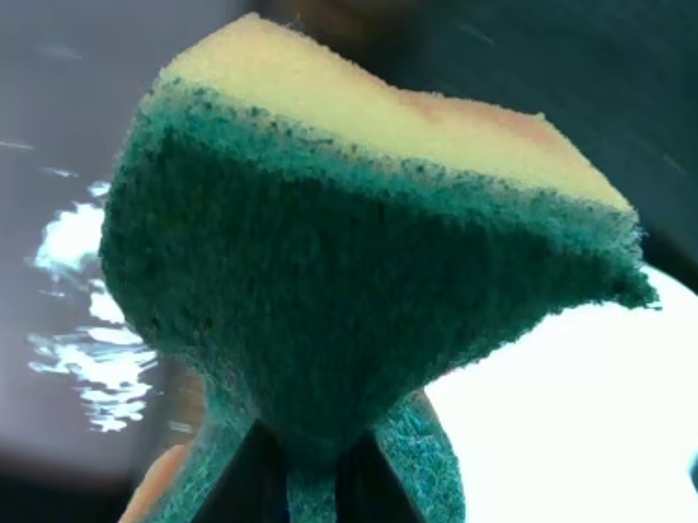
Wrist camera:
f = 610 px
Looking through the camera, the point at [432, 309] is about 7.7cm away.
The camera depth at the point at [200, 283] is 7.8cm.
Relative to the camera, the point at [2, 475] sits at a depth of 24.8cm.
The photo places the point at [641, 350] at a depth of 26.5cm.
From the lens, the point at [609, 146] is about 23.8cm away.
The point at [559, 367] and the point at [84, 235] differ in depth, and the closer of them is the point at [84, 235].
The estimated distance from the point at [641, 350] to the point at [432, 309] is 22.1cm.
